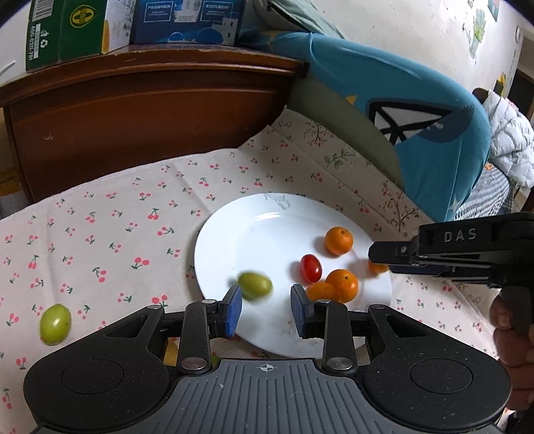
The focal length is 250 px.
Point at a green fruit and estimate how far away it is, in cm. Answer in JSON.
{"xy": [254, 285], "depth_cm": 20.0}
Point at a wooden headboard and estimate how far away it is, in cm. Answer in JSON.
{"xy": [80, 121], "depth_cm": 24.0}
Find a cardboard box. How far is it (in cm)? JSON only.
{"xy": [208, 21], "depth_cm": 37.6}
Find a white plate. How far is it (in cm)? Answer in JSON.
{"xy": [264, 234], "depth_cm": 27.2}
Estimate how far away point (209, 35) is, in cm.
40.0
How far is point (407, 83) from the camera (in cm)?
22.0
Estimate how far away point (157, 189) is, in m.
0.29
